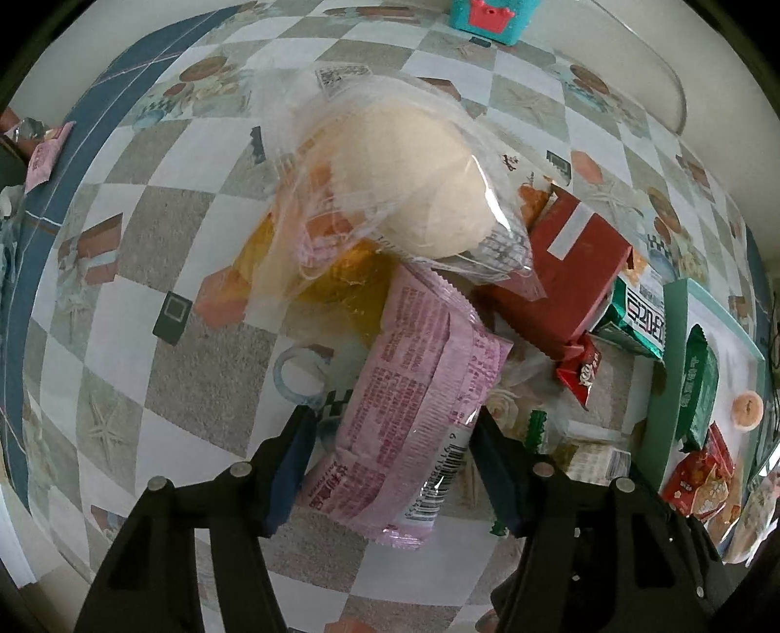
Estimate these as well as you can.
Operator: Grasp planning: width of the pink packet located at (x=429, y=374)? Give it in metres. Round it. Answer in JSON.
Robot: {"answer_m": 0.04}
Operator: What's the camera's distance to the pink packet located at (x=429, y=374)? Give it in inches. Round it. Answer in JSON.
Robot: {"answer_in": 4}
